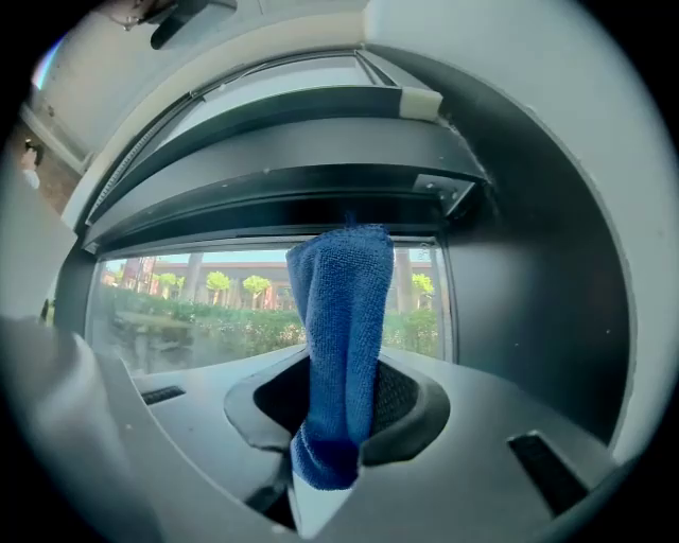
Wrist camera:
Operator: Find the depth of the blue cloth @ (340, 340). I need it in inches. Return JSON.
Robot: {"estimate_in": 3.0}
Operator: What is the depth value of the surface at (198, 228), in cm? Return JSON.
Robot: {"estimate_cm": 15.5}
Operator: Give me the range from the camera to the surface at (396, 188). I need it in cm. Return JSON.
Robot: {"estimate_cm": 13.0}
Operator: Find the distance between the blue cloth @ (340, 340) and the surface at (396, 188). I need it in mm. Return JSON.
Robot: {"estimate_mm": 131}
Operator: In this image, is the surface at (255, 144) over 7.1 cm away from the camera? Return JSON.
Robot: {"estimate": true}
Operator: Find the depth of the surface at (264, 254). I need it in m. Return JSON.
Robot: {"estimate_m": 0.193}
